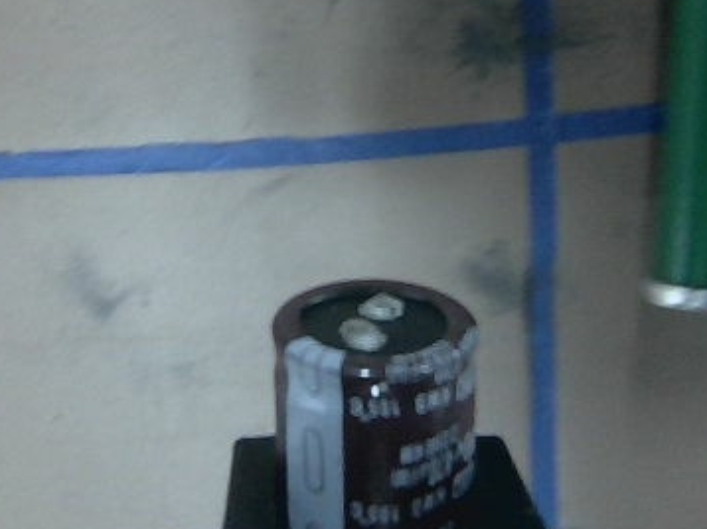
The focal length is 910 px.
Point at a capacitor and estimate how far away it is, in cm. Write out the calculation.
Pixel: (376, 352)
Opposite edges: (279, 458), (472, 458)
Size in pixels = 472 - 279 = 193 px
Physical size: about 2.9 cm
Depth = focal length * physical size / size in pixels = 910 * 2.9 / 193 = 13.7 cm
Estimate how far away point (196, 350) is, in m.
0.34
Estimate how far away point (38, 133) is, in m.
0.33
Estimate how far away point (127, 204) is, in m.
0.34
